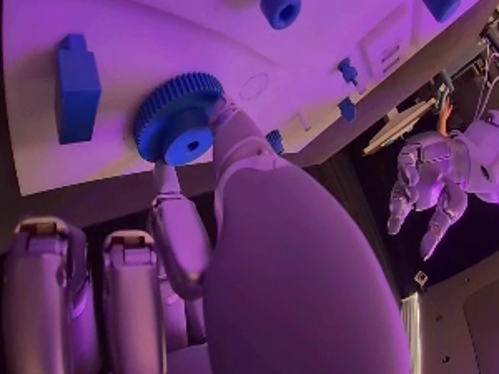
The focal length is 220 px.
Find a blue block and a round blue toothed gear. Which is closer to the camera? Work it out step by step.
Blue block: at (79, 88), depth ≈ 5.5 cm
Round blue toothed gear: at (170, 125), depth ≈ 11.4 cm
Depths: 5.5 < 11.4
Answer: blue block
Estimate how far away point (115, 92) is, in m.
0.092
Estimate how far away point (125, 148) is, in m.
0.133
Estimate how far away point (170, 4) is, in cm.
6.1
